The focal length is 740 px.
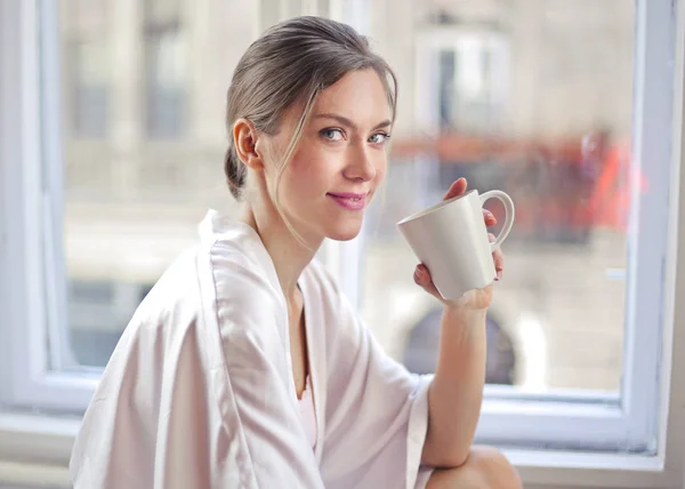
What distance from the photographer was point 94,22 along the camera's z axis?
5.05ft

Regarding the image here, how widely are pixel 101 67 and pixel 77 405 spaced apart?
70 cm

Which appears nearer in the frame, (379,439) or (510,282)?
(379,439)

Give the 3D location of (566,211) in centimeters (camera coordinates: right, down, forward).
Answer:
(43, -6, 142)

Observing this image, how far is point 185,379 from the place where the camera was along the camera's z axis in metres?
0.88

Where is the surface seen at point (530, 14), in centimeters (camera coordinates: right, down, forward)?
(35, -43, 138)

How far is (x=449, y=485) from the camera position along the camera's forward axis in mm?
1107

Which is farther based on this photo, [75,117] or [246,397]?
[75,117]

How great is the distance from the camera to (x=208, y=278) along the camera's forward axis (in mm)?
917

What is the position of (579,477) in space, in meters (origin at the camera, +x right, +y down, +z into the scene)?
(0.42, 0.41, 1.30)

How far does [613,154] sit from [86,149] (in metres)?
1.07

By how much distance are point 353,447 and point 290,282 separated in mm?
282

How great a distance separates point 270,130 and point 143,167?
693 mm

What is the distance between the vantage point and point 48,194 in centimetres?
155

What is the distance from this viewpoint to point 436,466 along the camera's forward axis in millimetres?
1148

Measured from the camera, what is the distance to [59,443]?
4.68ft

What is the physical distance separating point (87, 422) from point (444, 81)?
0.88m

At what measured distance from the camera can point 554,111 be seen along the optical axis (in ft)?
4.59

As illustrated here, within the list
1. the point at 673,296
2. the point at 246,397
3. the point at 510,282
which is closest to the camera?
the point at 246,397

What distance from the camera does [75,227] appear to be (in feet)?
5.26

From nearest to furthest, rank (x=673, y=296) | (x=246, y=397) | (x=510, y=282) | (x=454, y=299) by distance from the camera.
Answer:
1. (x=246, y=397)
2. (x=454, y=299)
3. (x=673, y=296)
4. (x=510, y=282)

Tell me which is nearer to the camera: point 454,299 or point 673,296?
point 454,299

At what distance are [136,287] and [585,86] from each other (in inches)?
39.8
